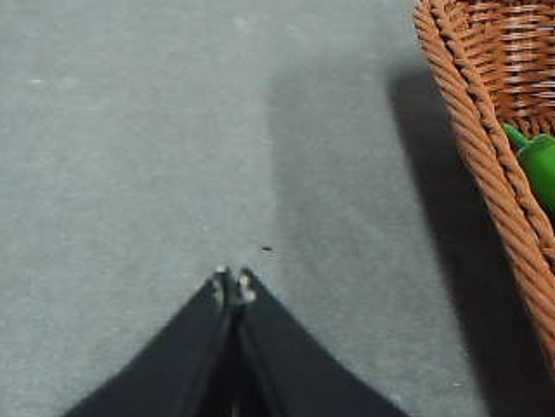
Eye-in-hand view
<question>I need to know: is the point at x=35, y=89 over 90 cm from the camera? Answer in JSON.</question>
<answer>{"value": false}</answer>
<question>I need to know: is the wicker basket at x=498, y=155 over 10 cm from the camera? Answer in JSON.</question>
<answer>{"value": true}</answer>
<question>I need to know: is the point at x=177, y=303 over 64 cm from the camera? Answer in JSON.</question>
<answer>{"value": false}</answer>
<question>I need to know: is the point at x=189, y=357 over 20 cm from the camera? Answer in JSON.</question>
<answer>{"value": false}</answer>
